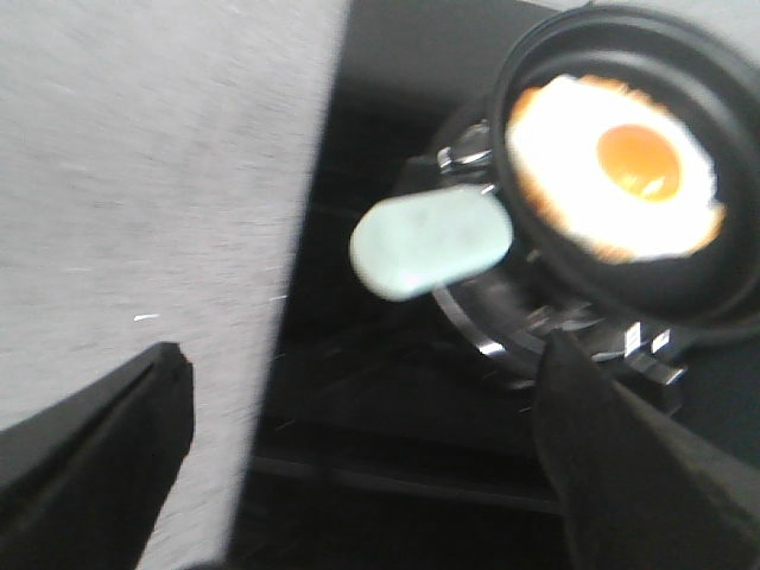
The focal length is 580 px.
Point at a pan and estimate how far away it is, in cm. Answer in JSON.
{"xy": [664, 279], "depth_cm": 26.7}
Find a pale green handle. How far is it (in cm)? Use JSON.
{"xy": [430, 246], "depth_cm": 19.2}
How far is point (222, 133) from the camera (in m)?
0.319
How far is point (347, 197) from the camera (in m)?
0.319
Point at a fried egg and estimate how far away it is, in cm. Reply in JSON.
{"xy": [612, 165], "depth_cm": 27.6}
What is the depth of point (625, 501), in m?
0.080
